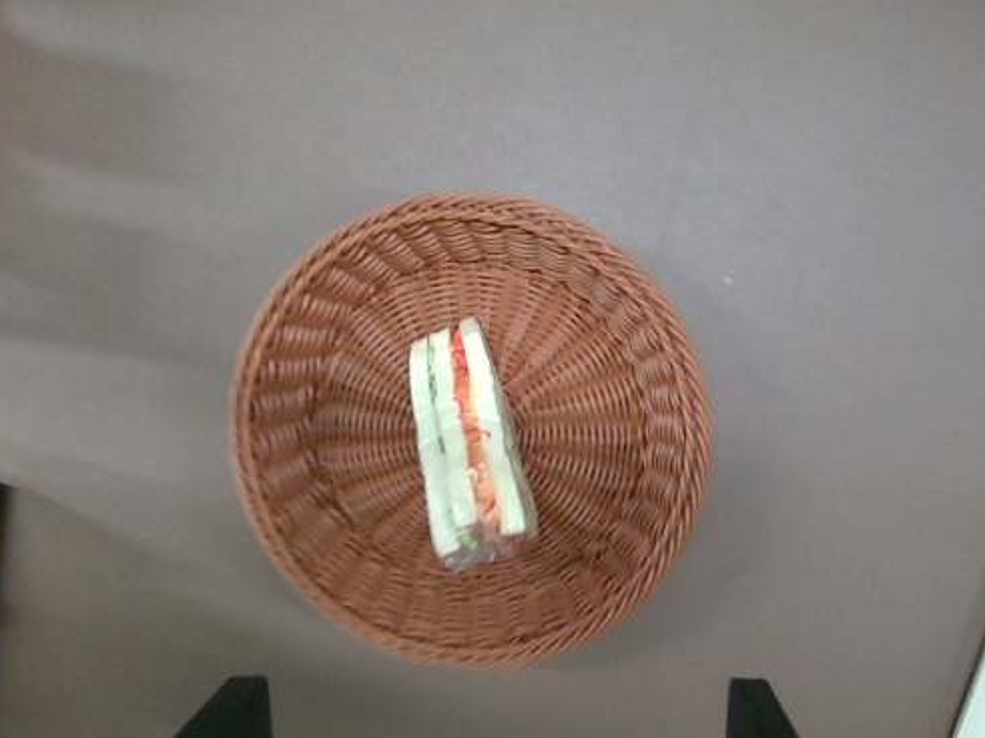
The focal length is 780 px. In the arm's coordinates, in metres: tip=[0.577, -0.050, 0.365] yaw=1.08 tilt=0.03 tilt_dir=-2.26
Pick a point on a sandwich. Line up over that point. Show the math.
Sandwich: pixel (468, 444)
Spot straight below the gripper: (558, 434)
Gap right in the image ≈ -0.047 m
Gap up in the image ≈ 0.007 m
Image right, in the arm's axes = (cos(yaw), sin(yaw)) = (cos(1.08), sin(1.08)) = (0.471, 0.882)
Image up, in the arm's axes = (-sin(yaw), cos(yaw)) = (-0.882, 0.471)
Move = gap right · image right + gap up · image up = -0.047 · (0.471, 0.882) + 0.007 · (-0.882, 0.471) = (-0.028, -0.038) m
Goal = tip + move = (0.577, -0.050) + (-0.028, -0.038) = (0.549, -0.088) m
Distance to move = √((-0.028)² + (-0.038)²) = 0.047 m
Lined up before the move (within 0.02 m)? 0.047 ≥ 0.02, so no
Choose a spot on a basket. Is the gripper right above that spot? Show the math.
Basket: pixel (608, 331)
Spot straight below the gripper: (558, 434)
Gap right in the image ≈ 0.034 m
Gap up in the image ≈ 0.066 m
Image right, in the arm's axes = (cos(yaw), sin(yaw)) = (cos(1.08), sin(1.08)) = (0.471, 0.882)
Image up, in the arm's axes = (-sin(yaw), cos(yaw)) = (-0.882, 0.471)
Move = gap right · image right + gap up · image up = 0.034 · (0.471, 0.882) + 0.066 · (-0.882, 0.471) = (-0.042, 0.061) m
Goal = tip + move = (0.577, -0.050) + (-0.042, 0.061) = (0.535, 0.011) m
Distance to move = √((-0.042)² + 0.061²) = 0.074 m
Lined up (within 0.02 m)? 0.074 ≥ 0.02, so no
